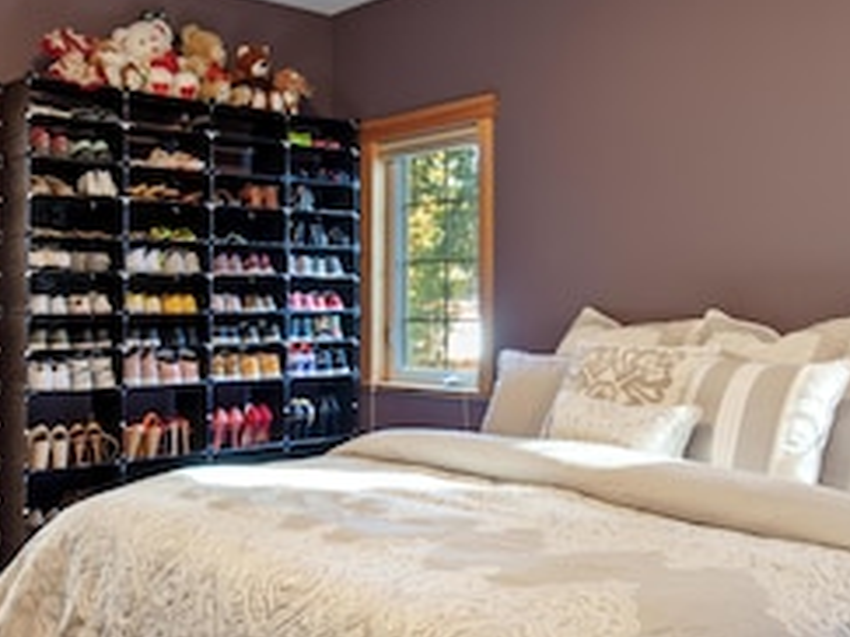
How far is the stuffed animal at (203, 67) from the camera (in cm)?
458.2
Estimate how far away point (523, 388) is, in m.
3.379
